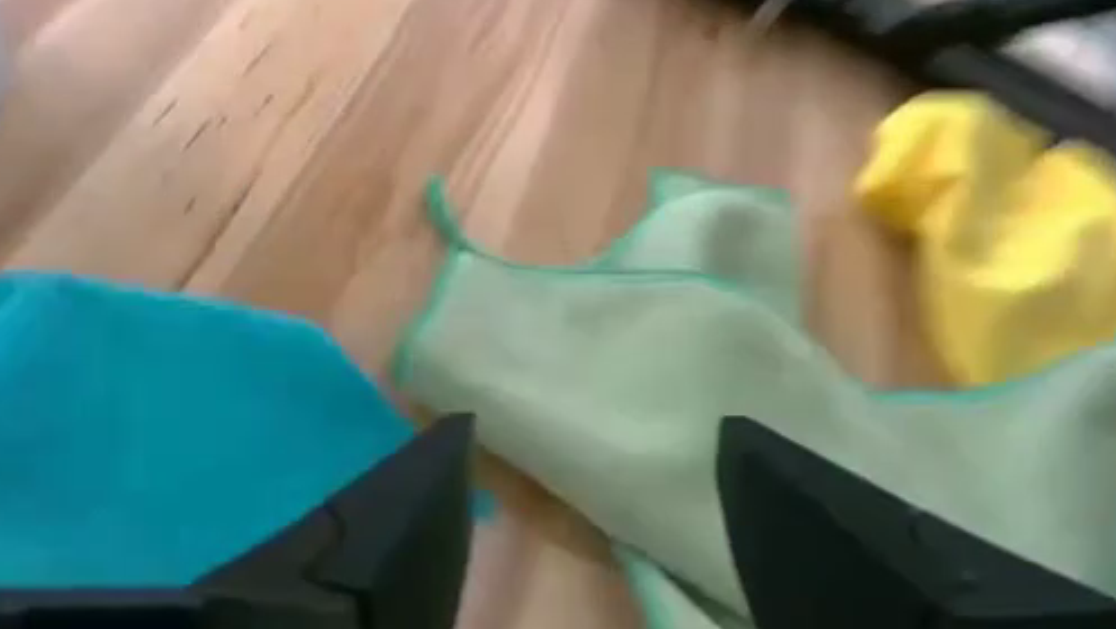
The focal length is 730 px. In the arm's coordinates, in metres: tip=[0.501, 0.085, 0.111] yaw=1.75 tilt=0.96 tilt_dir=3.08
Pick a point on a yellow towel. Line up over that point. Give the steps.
Yellow towel: pixel (1025, 214)
Spot straight below the gripper: (440, 615)
Error right in the image: about 0.270 m
Error up in the image: about 0.197 m
Image right, in the arm's axes = (cos(yaw), sin(yaw)) = (cos(1.75), sin(1.75)) = (-0.178, 0.984)
Image up, in the arm's axes = (-sin(yaw), cos(yaw)) = (-0.984, -0.178)
Move = error right * image right + error up * image up = 0.270 * (-0.178, 0.984) + 0.197 * (-0.984, -0.178) = (-0.242, 0.231) m
Target = tip + move = (0.501, 0.085) + (-0.242, 0.231) = (0.259, 0.316) m
Length of the move = sqrt((-0.242)^2 + 0.231^2) = 0.335 m
Lined up already (within 0.02 m)? 0.335 >= 0.02, so no
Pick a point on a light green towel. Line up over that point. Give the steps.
Light green towel: pixel (600, 356)
Spot straight below the gripper: (440, 615)
Error right in the image: about 0.050 m
Error up in the image: about 0.091 m
Image right, in the arm's axes = (cos(yaw), sin(yaw)) = (cos(1.75), sin(1.75)) = (-0.178, 0.984)
Image up, in the arm's axes = (-sin(yaw), cos(yaw)) = (-0.984, -0.178)
Move = error right * image right + error up * image up = 0.050 * (-0.178, 0.984) + 0.091 * (-0.984, -0.178) = (-0.098, 0.033) m
Target = tip + move = (0.501, 0.085) + (-0.098, 0.033) = (0.403, 0.118) m
Length of the move = sqrt((-0.098)^2 + 0.033^2) = 0.103 m
Lined up already (within 0.02 m)? 0.103 >= 0.02, so no
